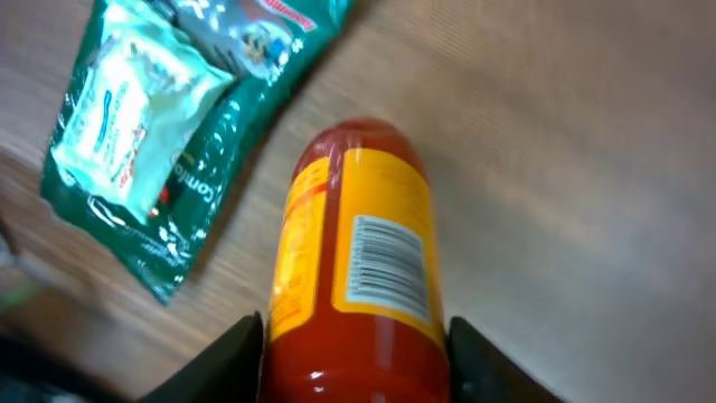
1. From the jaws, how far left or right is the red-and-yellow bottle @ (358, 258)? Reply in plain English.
Just about 0.001 meters right.
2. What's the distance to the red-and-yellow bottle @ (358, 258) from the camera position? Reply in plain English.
Estimated at 0.087 meters.
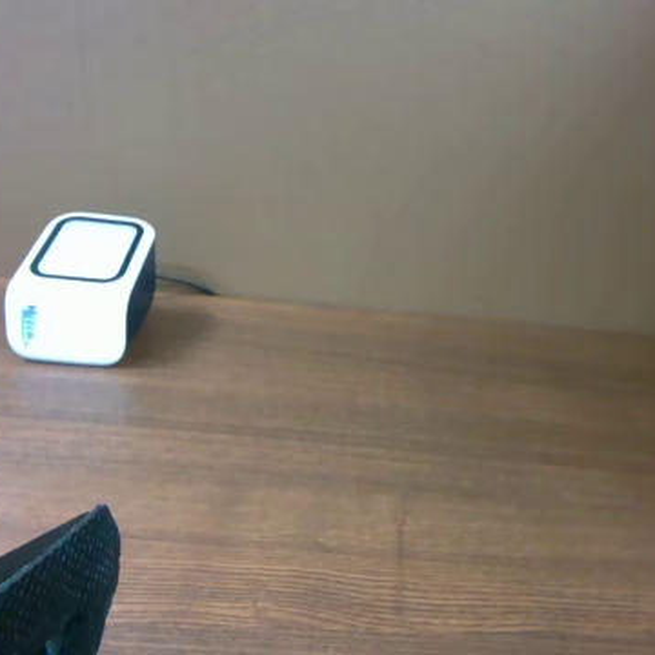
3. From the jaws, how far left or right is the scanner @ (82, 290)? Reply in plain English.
Just about 0.250 meters left.
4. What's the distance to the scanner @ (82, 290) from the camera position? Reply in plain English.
Estimated at 0.453 meters.
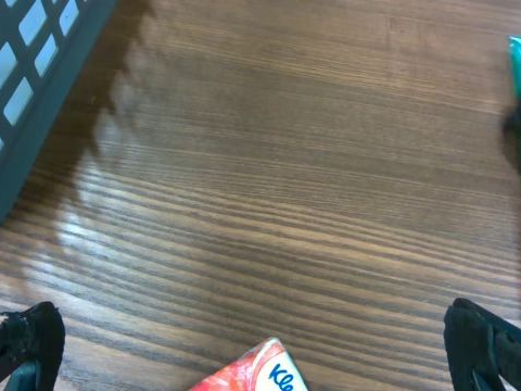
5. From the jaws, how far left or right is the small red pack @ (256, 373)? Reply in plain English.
Just about 0.002 meters left.
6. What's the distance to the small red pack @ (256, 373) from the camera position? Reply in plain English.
Estimated at 0.160 meters.
